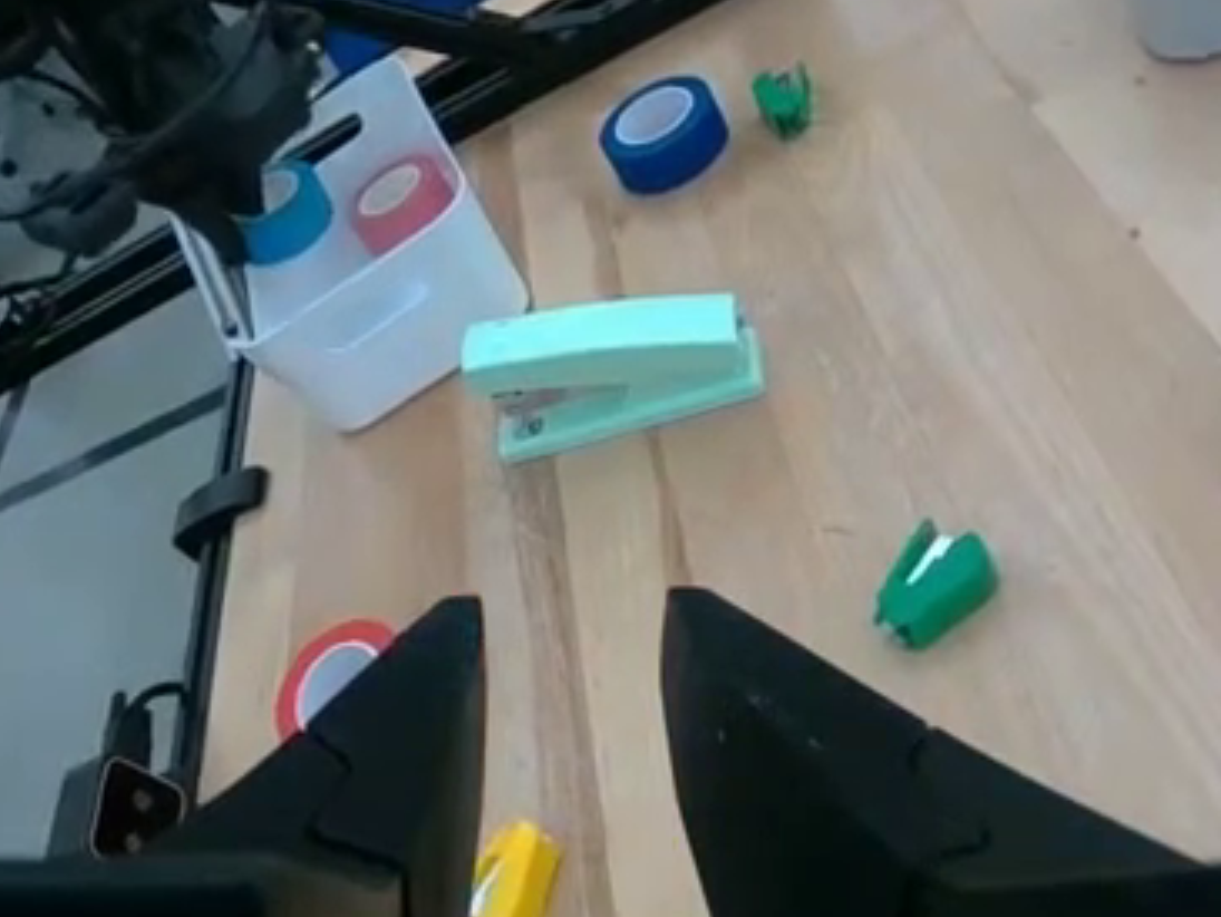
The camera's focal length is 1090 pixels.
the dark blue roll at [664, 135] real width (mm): 60
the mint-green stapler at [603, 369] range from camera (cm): 43.4
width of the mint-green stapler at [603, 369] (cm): 5.6
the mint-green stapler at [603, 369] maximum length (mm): 107
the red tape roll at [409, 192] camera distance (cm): 60.5
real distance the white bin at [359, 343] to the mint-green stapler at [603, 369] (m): 0.137
